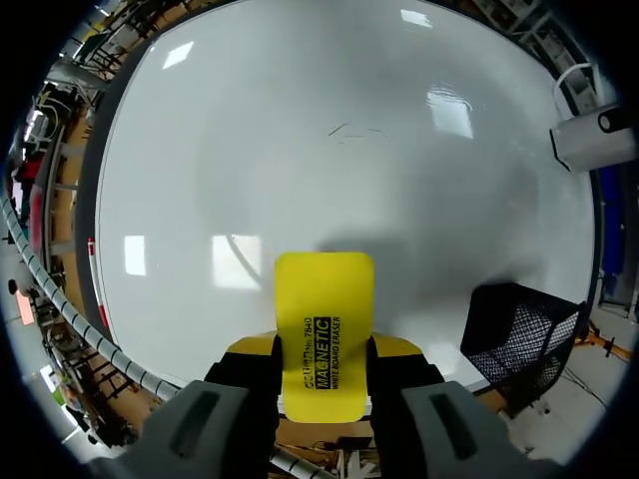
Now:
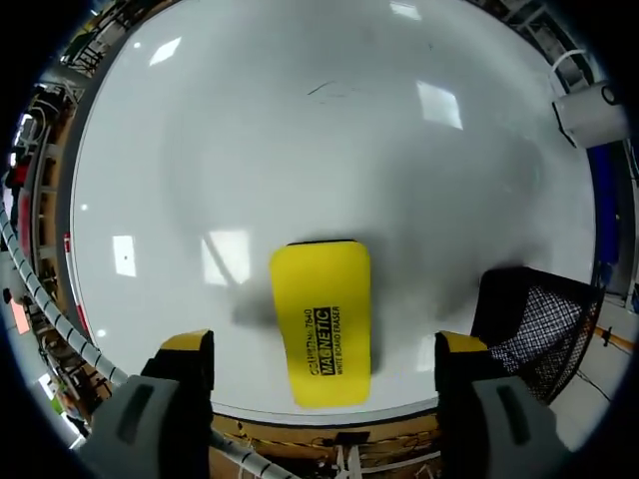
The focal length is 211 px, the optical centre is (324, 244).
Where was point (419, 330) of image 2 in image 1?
[416, 340]
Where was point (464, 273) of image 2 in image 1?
[462, 288]
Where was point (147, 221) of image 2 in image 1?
[163, 226]
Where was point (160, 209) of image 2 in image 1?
[176, 215]
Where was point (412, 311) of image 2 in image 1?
[410, 322]
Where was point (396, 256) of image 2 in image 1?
[397, 271]
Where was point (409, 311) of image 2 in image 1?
[407, 322]
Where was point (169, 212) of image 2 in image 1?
[185, 219]
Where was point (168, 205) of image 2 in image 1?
[184, 212]
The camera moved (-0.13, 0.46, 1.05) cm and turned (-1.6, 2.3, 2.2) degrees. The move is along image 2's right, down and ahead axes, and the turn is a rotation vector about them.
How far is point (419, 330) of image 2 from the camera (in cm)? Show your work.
Same point in image 1: (416, 340)
Lens distortion: too large to triangulate
Depth by eye ≈ 13.2 cm
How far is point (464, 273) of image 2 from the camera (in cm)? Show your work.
Same point in image 1: (462, 288)
Lens distortion: too large to triangulate
Depth by eye ≈ 12.9 cm
